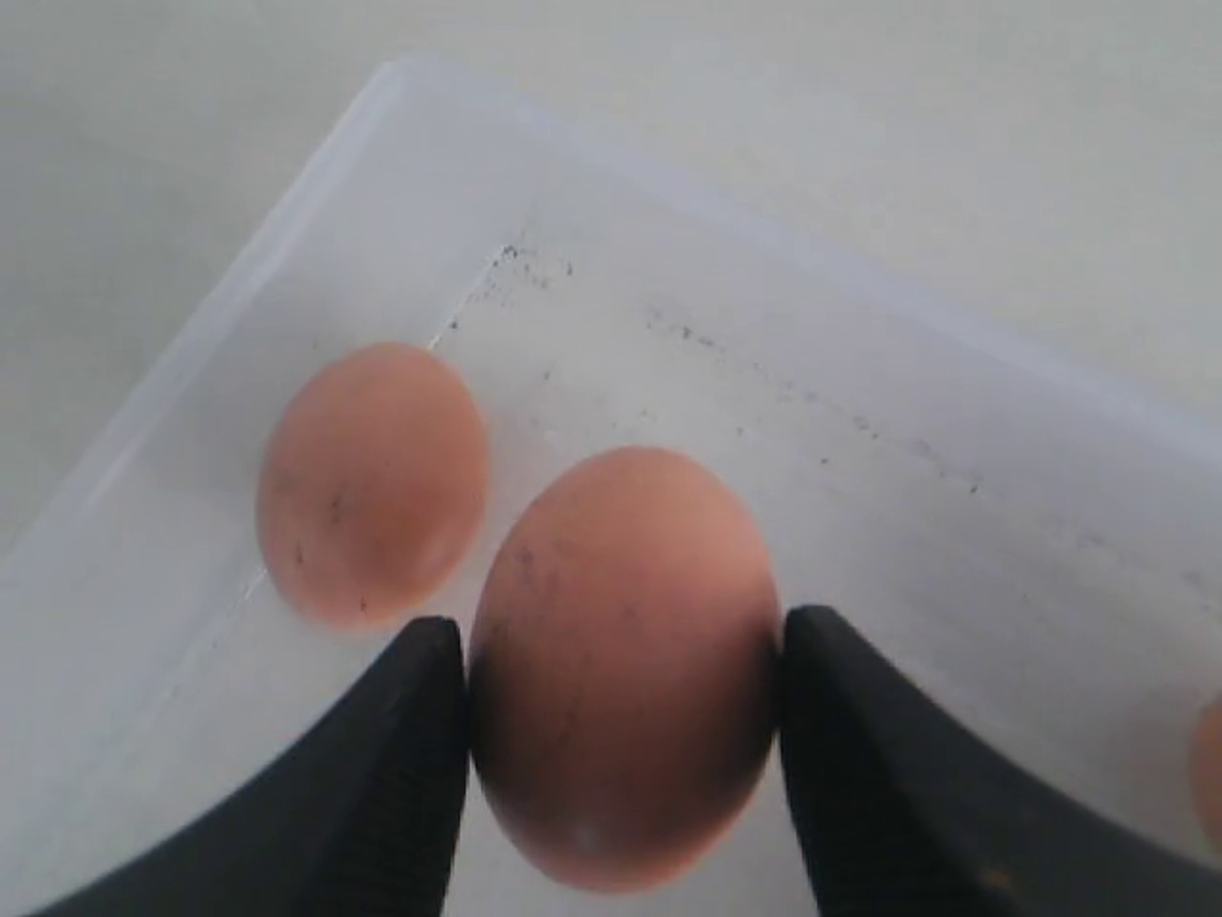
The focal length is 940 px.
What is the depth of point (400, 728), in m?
0.090
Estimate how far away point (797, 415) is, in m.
0.205
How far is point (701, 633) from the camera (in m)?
0.106
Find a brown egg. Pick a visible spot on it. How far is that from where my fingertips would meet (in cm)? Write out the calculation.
Where the fingertips would meet: pixel (620, 689), depth: about 12.0 cm
Brown egg: pixel (625, 639), depth: about 10.4 cm
Ahead = object depth - fingertip depth = 10.4 - 12.0 = -1.6 cm
Right of the fingertips: about 0.0 cm
Down from the fingertips: about -1.0 cm
Distance = sqrt(ahead^2 + right^2 + down^2) = sqrt((-1.6)^2 + 0.0^2 + (-1.0)^2) = 1.9 cm
